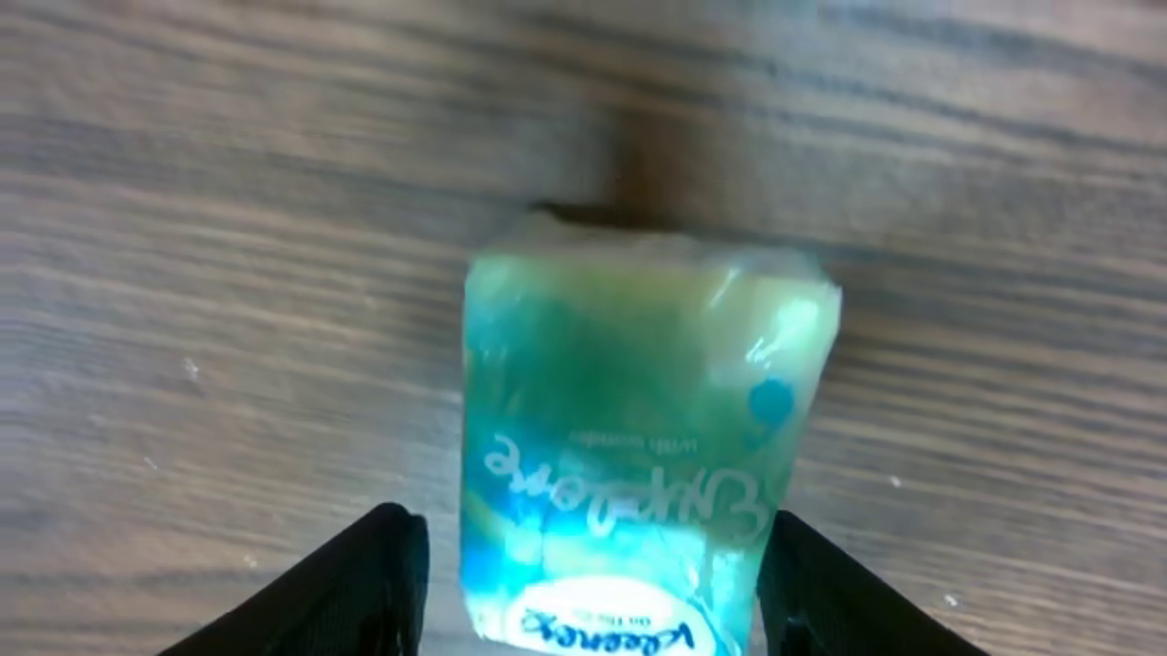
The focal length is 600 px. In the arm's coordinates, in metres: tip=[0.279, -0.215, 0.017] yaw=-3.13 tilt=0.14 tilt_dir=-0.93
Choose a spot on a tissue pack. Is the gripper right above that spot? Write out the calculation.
Tissue pack: at (639, 438)
Spot straight below the gripper: (579, 538)
Gap right in the image ≈ 0.008 m
Gap up in the image ≈ 0.024 m
Image right, in the arm's axes = (cos(yaw), sin(yaw)) = (cos(-3.13), sin(-3.13)) = (-1.000, -0.012)
Image up, in the arm's axes = (-sin(yaw), cos(yaw)) = (0.012, -1.000)
Move = gap right × image right + gap up × image up = 0.008 × (-1.000, -0.012) + 0.024 × (0.012, -1.000) = (-0.008, -0.024) m
Goal = tip + move = (0.279, -0.215) + (-0.008, -0.024) = (0.271, -0.239) m
Length of the move = √((-0.008)² + (-0.024)²) = 0.025 m
Lined up (within 0.02 m)? 0.025 ≥ 0.02, so no
